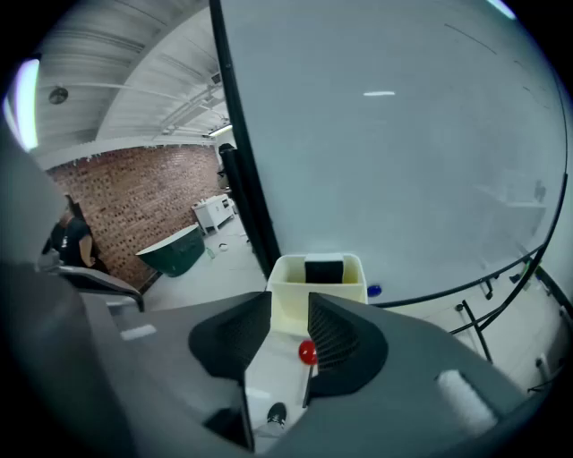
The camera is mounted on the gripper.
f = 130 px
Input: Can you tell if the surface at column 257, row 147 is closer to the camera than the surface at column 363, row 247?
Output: yes
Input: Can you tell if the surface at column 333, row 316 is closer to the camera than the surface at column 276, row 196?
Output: yes
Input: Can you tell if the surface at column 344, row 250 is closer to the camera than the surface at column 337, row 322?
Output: no
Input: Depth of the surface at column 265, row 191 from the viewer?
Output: 19.0cm
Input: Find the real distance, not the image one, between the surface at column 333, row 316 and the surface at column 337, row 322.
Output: 0.4cm
